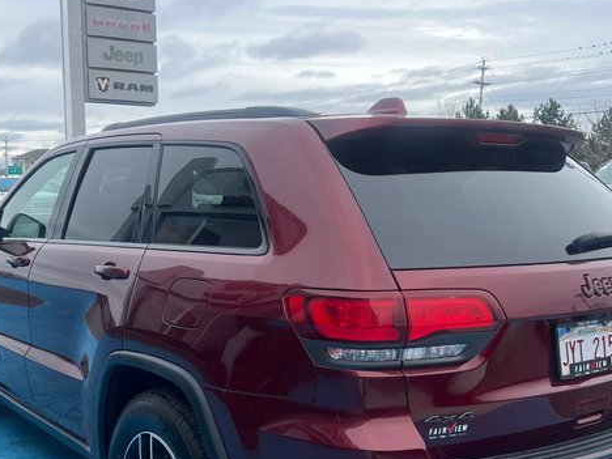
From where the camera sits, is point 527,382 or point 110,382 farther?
point 110,382

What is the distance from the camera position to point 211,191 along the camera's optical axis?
2929 mm

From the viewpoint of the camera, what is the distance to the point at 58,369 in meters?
3.60

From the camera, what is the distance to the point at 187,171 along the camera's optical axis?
121 inches

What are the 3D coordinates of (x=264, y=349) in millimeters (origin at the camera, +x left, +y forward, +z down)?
(120, 2394, 351)

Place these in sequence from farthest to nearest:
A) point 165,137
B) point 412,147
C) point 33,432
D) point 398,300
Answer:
1. point 33,432
2. point 165,137
3. point 412,147
4. point 398,300

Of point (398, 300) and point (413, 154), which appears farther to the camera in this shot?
point (413, 154)

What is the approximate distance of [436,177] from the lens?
2.72 m

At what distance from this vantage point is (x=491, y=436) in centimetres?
241

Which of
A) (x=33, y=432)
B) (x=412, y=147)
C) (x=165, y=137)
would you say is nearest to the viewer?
(x=412, y=147)

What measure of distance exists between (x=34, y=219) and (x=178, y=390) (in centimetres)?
175

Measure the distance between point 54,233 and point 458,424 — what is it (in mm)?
2291

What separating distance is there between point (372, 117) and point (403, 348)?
80 cm

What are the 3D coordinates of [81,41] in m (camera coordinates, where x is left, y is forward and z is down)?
(5.16, 18.97, -4.33)

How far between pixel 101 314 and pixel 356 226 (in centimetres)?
126

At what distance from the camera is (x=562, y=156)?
3234mm

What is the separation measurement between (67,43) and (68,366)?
16820 millimetres

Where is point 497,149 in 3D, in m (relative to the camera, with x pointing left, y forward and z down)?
(-0.66, 2.93, -0.28)

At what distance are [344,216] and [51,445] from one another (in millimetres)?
3096

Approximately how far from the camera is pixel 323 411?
2.28 metres

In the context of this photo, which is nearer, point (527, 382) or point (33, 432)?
point (527, 382)

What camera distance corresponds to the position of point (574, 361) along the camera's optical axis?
8.52 feet

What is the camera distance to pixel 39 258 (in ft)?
12.5
